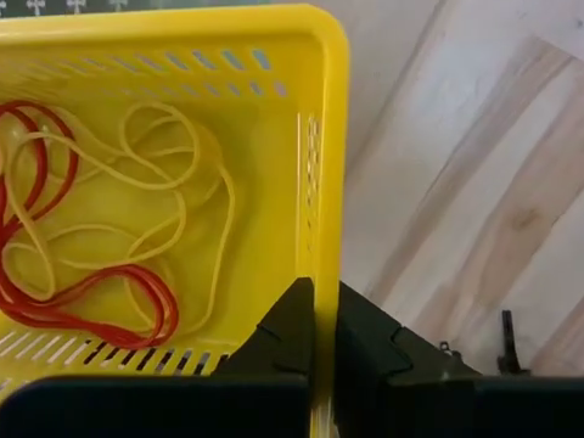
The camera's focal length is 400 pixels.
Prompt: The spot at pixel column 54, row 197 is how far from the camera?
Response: roughly 17.8 cm

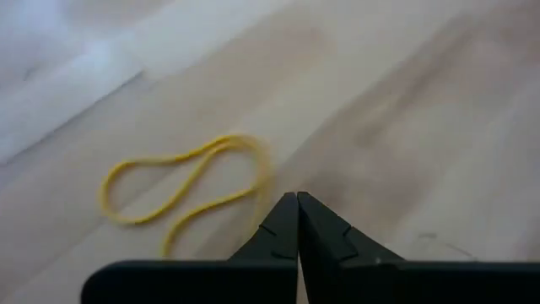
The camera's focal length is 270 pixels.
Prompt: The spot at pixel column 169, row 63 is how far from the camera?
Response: roughly 14.8 cm

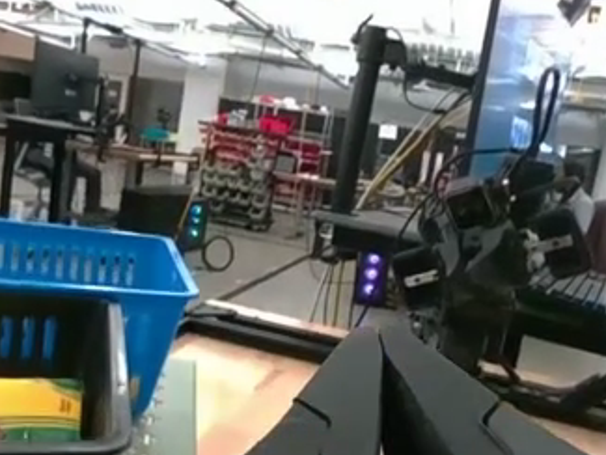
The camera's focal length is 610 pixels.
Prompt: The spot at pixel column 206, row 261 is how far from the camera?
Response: roughly 512.8 cm

